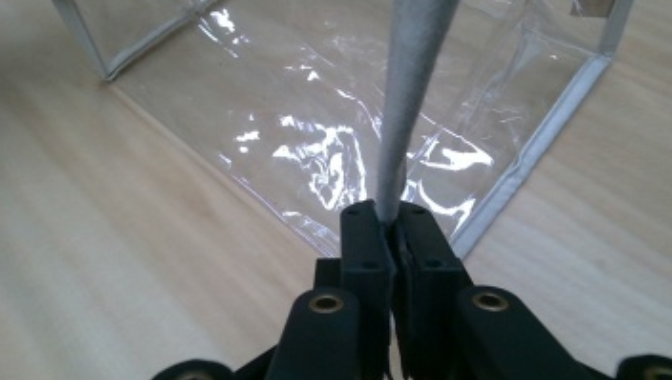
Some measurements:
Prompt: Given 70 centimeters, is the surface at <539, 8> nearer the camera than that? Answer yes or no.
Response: yes

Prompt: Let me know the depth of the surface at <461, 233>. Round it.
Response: about 20 centimeters

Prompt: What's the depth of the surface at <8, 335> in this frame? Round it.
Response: about 19 centimeters

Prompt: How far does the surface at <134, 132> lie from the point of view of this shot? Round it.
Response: about 25 centimeters

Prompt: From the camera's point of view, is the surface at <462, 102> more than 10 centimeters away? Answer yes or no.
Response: yes

